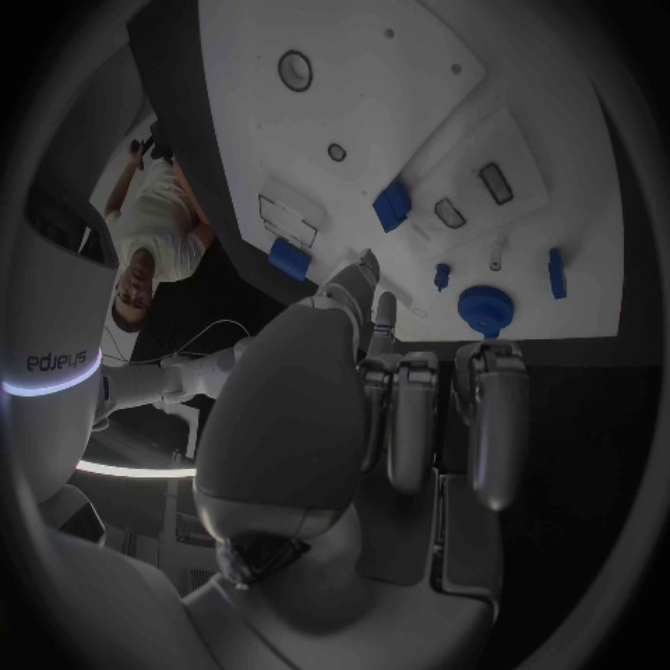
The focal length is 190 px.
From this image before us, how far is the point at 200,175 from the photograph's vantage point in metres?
0.18

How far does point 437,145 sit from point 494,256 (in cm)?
7.7

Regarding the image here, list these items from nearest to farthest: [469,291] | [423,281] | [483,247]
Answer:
[483,247], [469,291], [423,281]

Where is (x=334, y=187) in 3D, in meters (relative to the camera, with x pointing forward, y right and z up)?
(0.143, -0.002, 0.103)

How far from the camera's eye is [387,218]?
120mm

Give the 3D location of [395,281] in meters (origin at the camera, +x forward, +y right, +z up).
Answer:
(0.223, 0.073, 0.056)

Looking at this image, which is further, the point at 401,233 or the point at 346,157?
the point at 401,233

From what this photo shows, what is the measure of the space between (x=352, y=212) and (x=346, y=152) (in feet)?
0.20

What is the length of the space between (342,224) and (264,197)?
0.08 m

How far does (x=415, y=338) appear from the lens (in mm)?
347

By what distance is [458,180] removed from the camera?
0.08 meters

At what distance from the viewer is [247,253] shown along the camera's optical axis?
0.37m

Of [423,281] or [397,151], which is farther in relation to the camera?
[423,281]

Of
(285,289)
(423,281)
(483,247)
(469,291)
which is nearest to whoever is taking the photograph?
(483,247)

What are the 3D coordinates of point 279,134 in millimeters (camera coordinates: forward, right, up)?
(105, -42, 120)

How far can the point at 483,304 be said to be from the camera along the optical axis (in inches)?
6.02

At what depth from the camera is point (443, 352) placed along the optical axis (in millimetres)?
345

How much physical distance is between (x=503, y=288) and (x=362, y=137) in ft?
0.53

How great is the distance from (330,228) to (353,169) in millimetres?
85

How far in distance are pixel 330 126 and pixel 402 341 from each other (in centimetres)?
35.0

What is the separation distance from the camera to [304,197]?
0.543 feet

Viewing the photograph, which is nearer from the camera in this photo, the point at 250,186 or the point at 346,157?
the point at 346,157

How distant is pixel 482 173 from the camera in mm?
70
